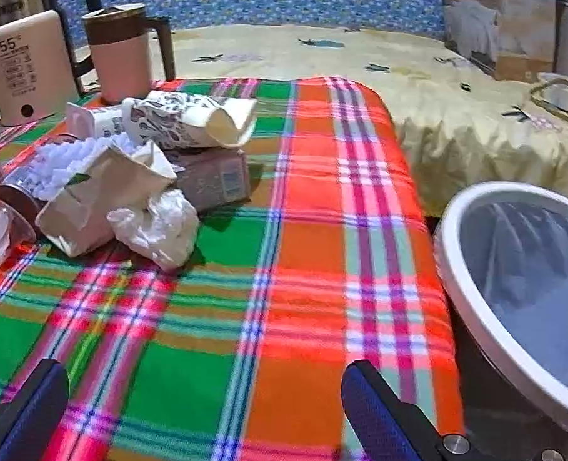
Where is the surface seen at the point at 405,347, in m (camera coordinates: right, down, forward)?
(0.062, 0.055, 0.177)

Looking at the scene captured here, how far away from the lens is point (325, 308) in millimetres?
196

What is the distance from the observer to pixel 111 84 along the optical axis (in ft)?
1.487

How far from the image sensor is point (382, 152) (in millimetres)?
343

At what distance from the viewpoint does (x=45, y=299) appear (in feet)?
0.618

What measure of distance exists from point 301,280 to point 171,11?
149.3 cm

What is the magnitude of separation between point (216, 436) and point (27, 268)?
0.554ft

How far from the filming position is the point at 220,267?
0.714ft

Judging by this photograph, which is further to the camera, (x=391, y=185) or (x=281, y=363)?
(x=391, y=185)

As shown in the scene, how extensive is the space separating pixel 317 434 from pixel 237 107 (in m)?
0.221

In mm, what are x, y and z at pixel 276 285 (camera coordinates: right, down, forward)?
(-4, 29, 208)

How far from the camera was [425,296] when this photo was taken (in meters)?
0.204

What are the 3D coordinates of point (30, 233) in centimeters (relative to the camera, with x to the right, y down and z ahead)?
(-16.8, -0.1, 21.8)

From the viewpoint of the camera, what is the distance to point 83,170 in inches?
7.45

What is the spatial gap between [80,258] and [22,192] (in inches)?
2.40

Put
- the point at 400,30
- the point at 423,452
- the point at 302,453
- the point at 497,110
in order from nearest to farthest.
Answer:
the point at 423,452 → the point at 302,453 → the point at 497,110 → the point at 400,30

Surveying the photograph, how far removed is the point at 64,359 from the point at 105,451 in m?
0.057

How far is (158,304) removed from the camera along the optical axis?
7.55 inches

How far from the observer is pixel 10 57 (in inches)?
15.38

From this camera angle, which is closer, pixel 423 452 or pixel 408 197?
pixel 423 452

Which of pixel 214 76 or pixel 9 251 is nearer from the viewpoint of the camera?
pixel 9 251

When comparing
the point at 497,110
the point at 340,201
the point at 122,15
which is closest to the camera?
the point at 340,201

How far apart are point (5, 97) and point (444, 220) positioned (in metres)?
0.562
